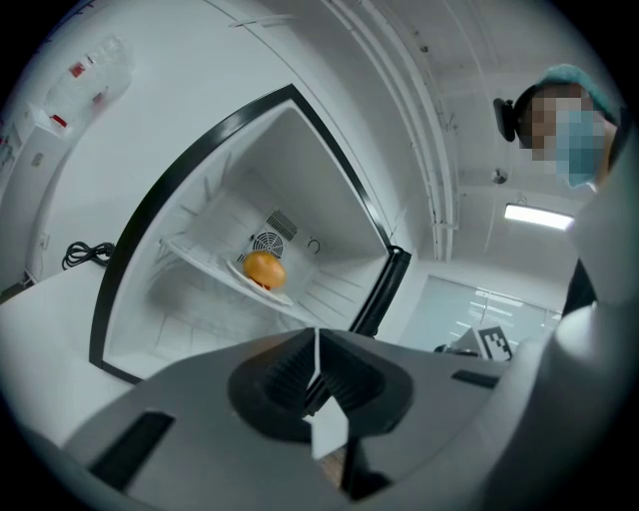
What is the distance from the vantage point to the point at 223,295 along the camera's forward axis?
329 millimetres

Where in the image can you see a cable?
(88,254)

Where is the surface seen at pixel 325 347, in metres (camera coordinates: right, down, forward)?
(0.005, 0.064, 0.095)

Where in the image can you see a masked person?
(584, 150)

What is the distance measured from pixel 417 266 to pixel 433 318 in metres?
1.045

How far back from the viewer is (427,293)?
2399 millimetres

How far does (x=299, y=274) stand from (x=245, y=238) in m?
0.193

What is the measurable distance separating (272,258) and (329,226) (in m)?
0.178

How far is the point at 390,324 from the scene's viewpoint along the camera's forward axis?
246.5cm

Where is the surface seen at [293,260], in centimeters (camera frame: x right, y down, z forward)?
(-7.5, 1.6, 43.5)

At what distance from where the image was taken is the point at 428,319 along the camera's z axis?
2.183 meters

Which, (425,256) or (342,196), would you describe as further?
(425,256)

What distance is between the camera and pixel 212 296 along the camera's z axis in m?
0.312

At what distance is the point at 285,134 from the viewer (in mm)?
195

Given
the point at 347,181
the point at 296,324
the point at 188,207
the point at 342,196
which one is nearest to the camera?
the point at 188,207

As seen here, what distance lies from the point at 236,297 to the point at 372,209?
0.384m

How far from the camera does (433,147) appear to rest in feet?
3.903

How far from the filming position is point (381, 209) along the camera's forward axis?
1.505 m

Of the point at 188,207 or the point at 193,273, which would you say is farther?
the point at 193,273
